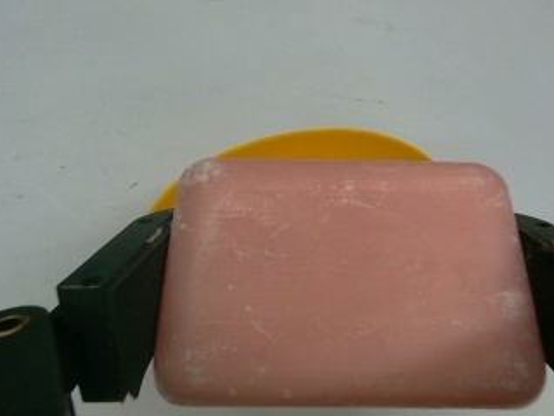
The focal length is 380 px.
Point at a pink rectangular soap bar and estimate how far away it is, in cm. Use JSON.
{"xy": [347, 300], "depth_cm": 7.3}
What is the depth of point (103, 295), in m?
0.061
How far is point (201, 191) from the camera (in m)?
0.080
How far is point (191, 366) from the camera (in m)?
0.069
